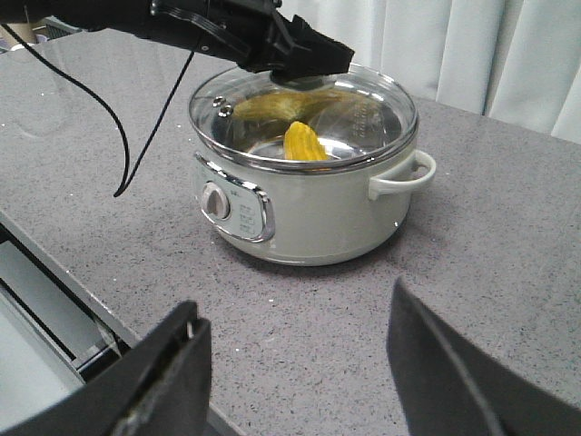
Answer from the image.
Query: how much distance between gripper fingers and the pot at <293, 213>
[inches] Just the number.
Result: 11.7
Query: How far away is the corn at <301, 145> from the hand's fingertips, in inches? Just the number.
Result: 16.0
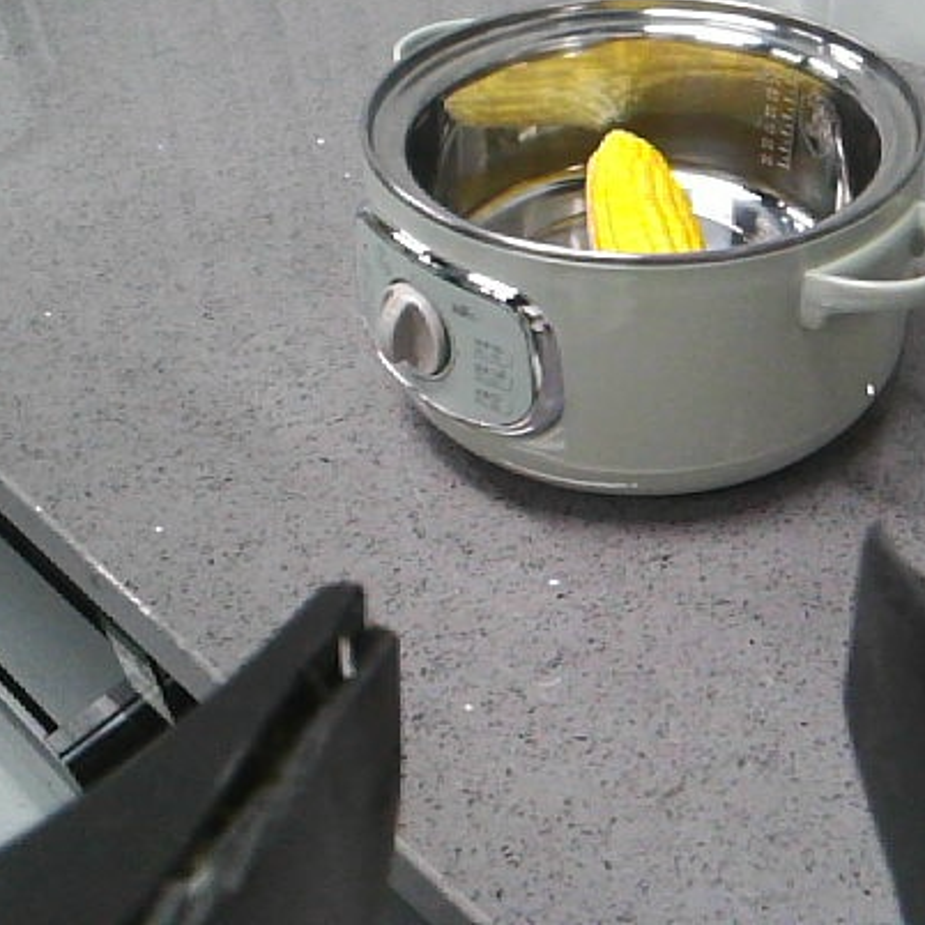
Query: how much distance between gripper fingers and the corn at <638, 210>
[inches] Just the number.
Result: 15.3
Query: How far away is the pot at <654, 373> from the hand's fingertips, in inches? Just the number.
Result: 11.9
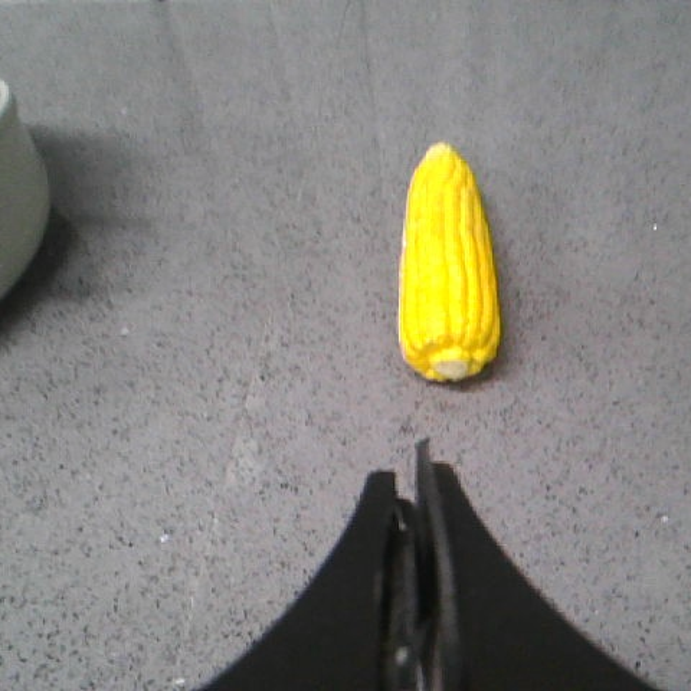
Query: how much distance between gripper fingers and the corn
[inches] Just the number.
Result: 9.2
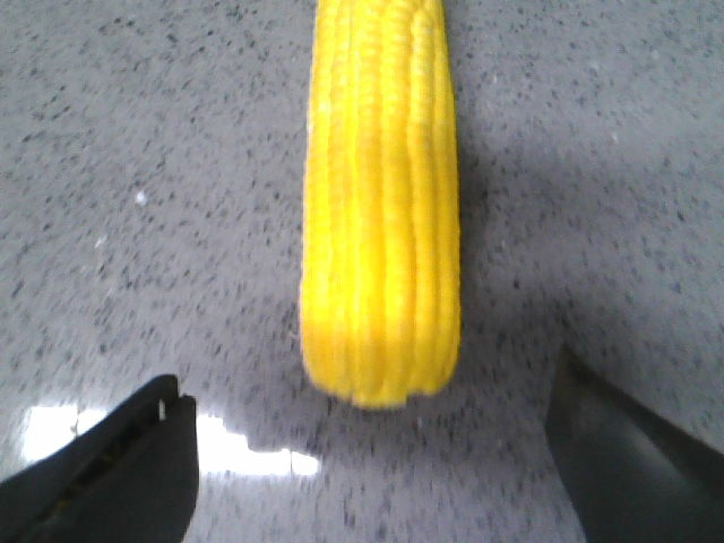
Query: how much distance between gripper fingers and the corn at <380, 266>
[inches] Just the number.
Result: 2.1
